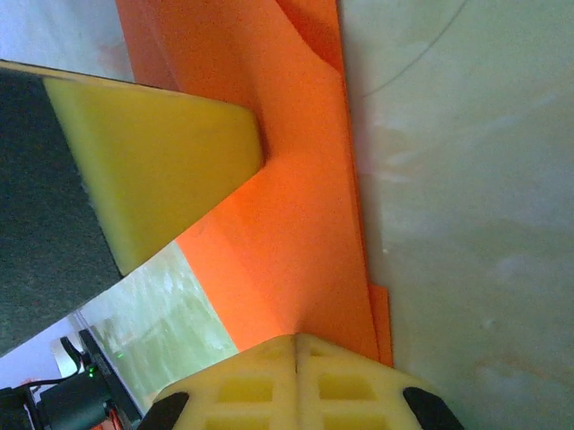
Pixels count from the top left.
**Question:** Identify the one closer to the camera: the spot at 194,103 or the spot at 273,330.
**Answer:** the spot at 194,103

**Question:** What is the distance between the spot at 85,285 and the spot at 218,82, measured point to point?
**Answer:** 5.6 centimeters

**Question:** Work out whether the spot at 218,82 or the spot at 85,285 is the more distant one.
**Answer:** the spot at 218,82

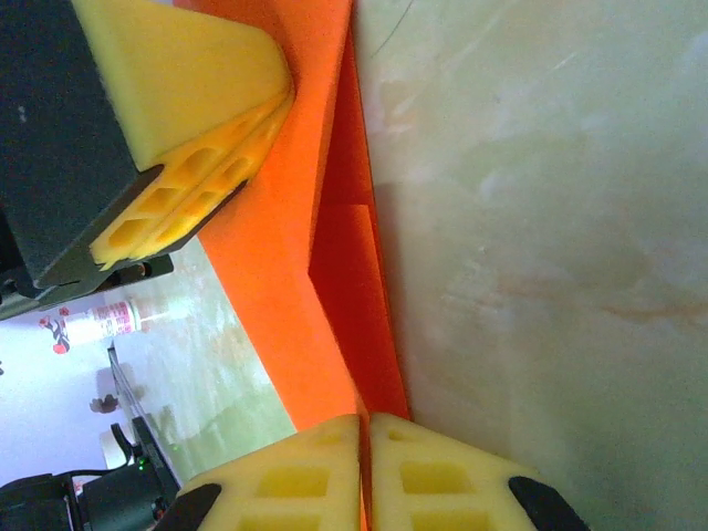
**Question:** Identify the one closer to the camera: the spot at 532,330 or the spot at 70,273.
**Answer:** the spot at 532,330

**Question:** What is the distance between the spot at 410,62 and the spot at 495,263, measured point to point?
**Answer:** 3.7 centimeters

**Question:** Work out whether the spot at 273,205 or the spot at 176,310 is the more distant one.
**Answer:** the spot at 176,310

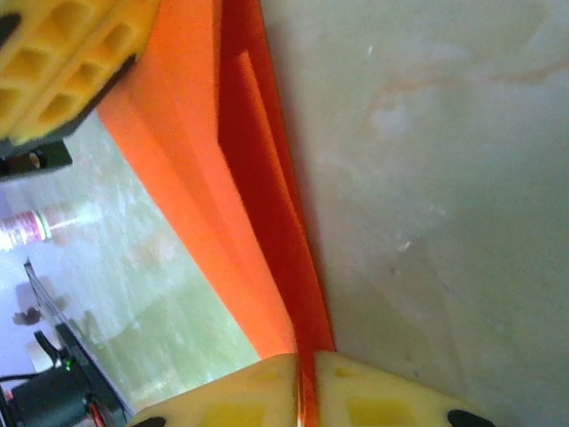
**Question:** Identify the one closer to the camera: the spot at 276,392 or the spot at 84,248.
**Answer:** the spot at 276,392

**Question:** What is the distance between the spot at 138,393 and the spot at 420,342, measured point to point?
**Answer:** 25.9 centimeters

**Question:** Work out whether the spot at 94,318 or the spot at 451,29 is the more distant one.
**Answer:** the spot at 94,318

